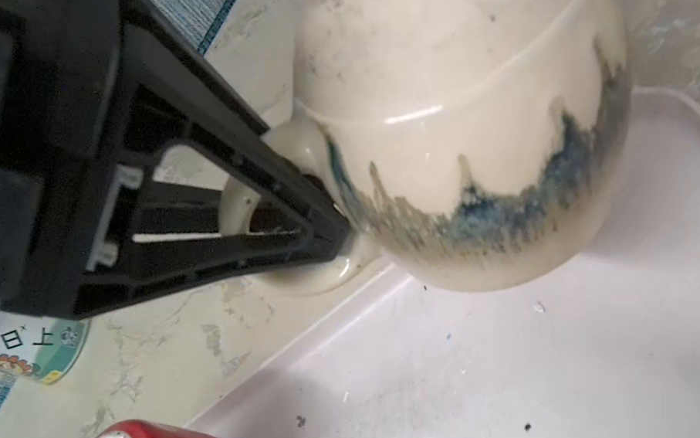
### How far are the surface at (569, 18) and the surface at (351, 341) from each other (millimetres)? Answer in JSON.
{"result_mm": 211}

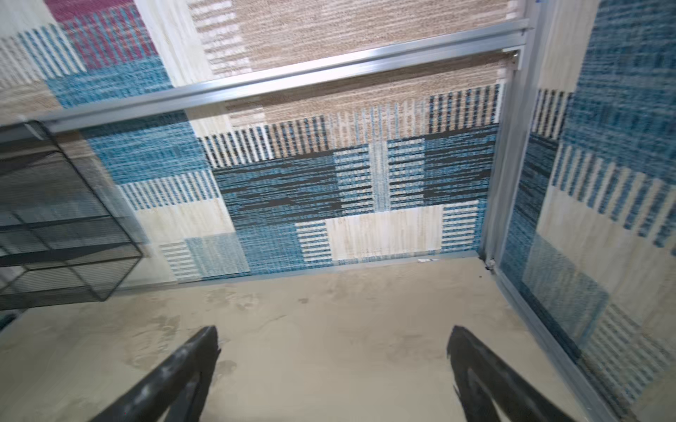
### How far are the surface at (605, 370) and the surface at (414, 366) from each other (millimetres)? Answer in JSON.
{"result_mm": 241}

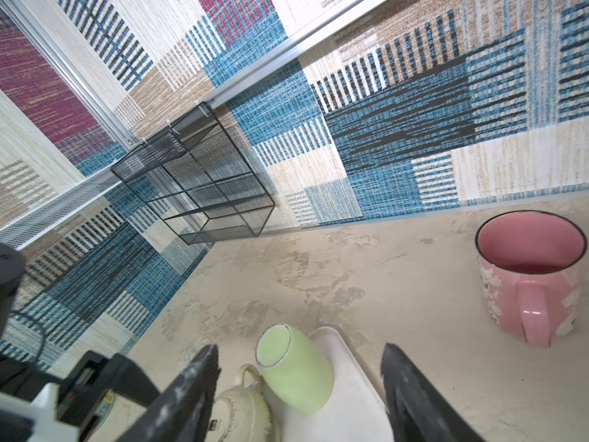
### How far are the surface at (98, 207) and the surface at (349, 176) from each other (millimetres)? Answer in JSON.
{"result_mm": 722}

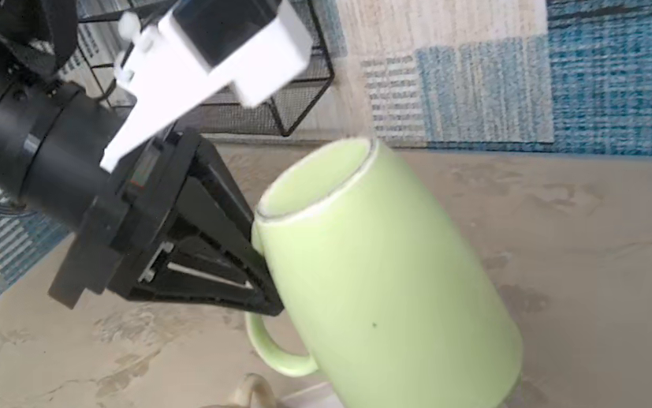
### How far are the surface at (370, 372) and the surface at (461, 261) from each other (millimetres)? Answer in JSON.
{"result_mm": 54}

